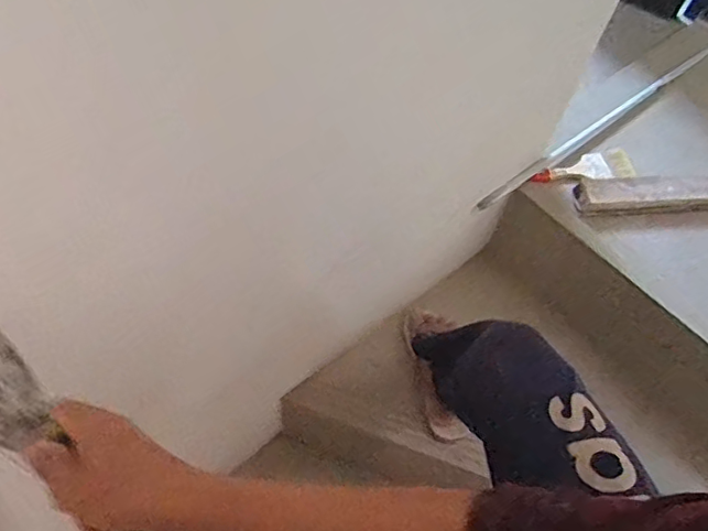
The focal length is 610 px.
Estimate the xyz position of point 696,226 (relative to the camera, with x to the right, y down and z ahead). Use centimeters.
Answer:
(52.0, -5.9, 95.4)

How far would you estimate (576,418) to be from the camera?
54.3 cm

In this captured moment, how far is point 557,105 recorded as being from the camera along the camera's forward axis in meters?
0.928

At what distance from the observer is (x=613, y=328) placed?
997 mm

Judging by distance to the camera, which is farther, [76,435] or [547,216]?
[547,216]

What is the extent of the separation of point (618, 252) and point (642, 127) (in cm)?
26.2

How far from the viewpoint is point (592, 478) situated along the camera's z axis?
20.35 inches

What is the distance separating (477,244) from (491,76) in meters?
0.263

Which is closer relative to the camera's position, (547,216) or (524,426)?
(524,426)

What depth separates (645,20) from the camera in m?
1.226

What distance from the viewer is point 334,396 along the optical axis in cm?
102.0

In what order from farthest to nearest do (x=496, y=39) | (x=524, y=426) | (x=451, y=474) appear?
1. (x=451, y=474)
2. (x=496, y=39)
3. (x=524, y=426)

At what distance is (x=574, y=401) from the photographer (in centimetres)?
55.2

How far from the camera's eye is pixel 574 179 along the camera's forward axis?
994 millimetres

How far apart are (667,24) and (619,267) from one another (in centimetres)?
54.8

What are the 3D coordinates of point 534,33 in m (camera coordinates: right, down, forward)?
(0.247, -0.318, 0.856)

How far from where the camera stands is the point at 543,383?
56.2cm

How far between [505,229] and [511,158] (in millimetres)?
121

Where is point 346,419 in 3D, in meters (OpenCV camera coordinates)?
(-0.013, 0.253, 1.010)

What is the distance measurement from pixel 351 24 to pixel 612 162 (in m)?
0.469

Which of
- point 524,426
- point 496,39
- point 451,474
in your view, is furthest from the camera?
point 451,474

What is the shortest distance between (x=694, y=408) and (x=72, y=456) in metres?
0.902

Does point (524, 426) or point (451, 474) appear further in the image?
point (451, 474)
